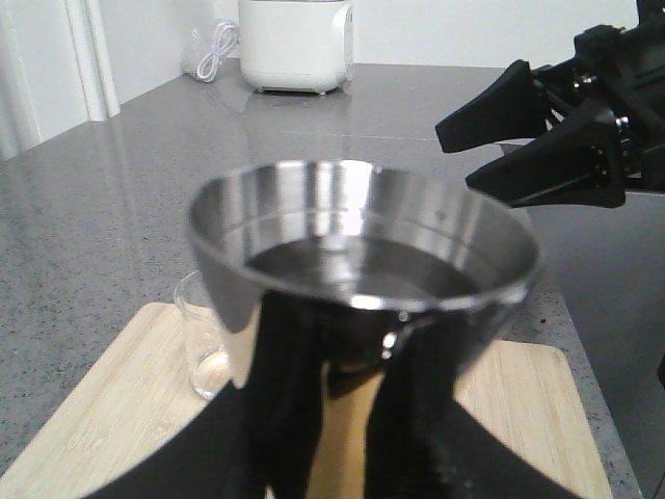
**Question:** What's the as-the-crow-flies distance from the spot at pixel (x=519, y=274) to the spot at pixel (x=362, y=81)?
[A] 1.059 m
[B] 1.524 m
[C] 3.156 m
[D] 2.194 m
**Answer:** A

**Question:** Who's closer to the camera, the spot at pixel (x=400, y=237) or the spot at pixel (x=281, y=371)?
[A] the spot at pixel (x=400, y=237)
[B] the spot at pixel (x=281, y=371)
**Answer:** B

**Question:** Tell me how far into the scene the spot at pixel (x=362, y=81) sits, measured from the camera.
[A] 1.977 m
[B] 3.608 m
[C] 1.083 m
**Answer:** C

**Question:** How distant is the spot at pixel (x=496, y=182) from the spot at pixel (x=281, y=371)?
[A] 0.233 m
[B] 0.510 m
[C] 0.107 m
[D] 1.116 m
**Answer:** A

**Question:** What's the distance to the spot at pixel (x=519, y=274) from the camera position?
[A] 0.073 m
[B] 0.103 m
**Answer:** A

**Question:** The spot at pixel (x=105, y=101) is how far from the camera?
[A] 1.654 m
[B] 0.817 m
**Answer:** B

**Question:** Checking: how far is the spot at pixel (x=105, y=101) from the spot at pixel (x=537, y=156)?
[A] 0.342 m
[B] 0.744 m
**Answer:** B

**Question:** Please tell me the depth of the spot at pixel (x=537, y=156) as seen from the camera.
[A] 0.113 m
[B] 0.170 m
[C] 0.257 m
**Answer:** C

